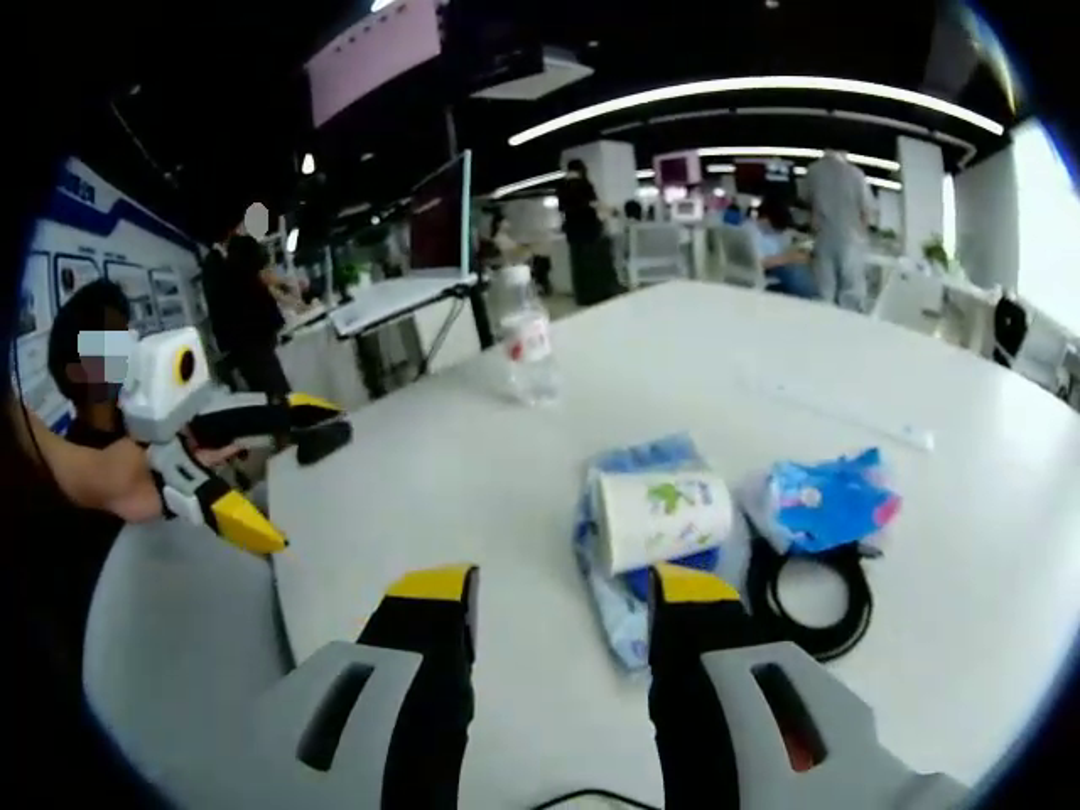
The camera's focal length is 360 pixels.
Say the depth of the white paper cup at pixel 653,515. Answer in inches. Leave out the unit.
7.7

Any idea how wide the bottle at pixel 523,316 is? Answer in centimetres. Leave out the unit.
5.8

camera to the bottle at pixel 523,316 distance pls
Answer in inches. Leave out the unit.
16.2

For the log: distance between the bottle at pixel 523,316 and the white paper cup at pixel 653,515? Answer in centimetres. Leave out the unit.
29.2

